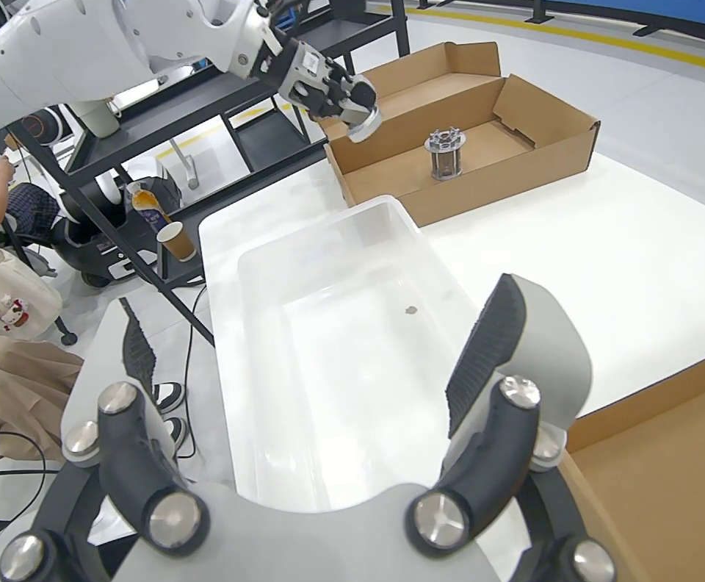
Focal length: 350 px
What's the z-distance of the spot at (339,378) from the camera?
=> It's roughly 14.9 inches from the lens.
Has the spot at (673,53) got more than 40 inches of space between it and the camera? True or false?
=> True
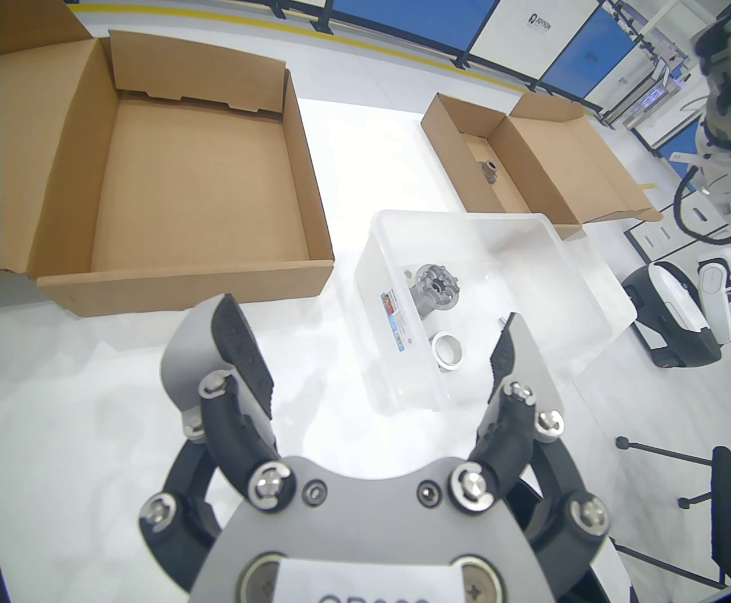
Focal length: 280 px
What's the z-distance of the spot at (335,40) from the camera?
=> It's roughly 59.5 inches from the lens.
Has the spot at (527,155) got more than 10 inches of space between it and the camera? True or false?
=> True
